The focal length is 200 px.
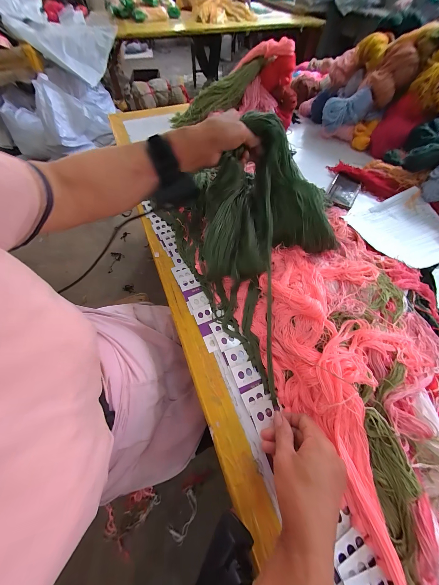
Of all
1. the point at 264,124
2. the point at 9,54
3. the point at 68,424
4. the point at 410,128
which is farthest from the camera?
the point at 9,54

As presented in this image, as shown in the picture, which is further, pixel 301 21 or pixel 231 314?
pixel 301 21

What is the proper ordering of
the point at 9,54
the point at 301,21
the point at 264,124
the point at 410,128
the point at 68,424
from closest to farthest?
the point at 68,424 < the point at 264,124 < the point at 410,128 < the point at 9,54 < the point at 301,21

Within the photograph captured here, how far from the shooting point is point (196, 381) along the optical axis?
0.322 m

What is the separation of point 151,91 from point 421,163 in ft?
6.279

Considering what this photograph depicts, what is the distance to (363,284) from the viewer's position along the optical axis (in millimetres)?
326

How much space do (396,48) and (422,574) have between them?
3.632ft

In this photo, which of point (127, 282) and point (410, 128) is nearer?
point (410, 128)

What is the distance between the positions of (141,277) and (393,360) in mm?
1256

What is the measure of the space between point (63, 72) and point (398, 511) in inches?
114.07

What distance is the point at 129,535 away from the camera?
0.690 metres

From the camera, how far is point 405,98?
1.925ft

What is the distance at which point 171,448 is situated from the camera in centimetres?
36.2

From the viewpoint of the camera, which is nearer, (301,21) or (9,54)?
(9,54)

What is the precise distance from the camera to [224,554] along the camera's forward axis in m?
0.189

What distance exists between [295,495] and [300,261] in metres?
0.311

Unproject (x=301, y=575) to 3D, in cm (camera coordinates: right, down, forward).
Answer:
(6.5, 22.4, 15.8)

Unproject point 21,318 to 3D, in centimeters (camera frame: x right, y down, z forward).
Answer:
(-15.4, 2.0, 15.5)

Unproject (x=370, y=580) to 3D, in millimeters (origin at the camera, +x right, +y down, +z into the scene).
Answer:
(163, 310, 215)

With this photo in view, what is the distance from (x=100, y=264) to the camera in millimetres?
1248

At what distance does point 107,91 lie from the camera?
185.1 cm

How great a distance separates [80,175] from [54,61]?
7.668 feet

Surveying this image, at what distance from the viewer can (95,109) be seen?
1.798 meters
